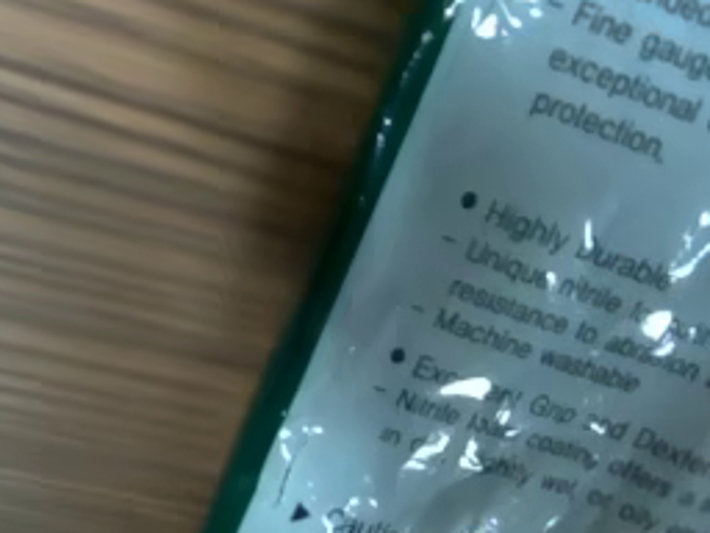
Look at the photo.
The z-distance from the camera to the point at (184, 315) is 0.091 m.
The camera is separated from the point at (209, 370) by 0.093 m.
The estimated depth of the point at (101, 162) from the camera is 0.085 m.
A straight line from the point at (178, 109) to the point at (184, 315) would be 0.020 m long.
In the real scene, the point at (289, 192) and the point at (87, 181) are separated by 0.020 m, point to point.
